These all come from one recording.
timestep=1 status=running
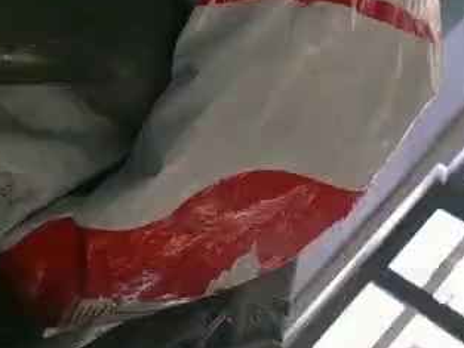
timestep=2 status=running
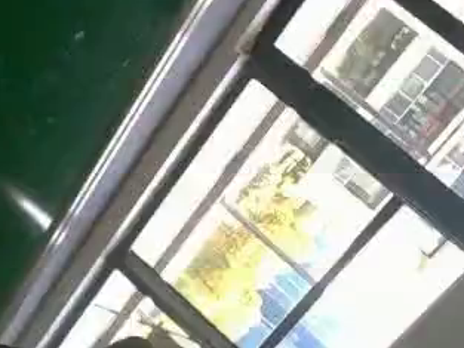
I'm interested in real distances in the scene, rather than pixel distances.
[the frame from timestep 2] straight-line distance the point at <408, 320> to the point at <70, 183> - 7.9 ft
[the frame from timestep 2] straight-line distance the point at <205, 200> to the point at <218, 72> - 2.4 ft
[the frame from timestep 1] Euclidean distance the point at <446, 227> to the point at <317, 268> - 2.5 ft
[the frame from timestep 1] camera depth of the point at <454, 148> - 10.3 ft
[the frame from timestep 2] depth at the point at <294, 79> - 10.3 ft
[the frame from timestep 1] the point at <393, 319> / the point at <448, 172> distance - 2.6 ft
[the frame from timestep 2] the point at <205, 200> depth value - 11.2 ft
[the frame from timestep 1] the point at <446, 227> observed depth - 10.5 ft
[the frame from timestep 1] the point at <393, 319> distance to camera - 9.9 ft
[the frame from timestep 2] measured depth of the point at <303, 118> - 10.3 ft
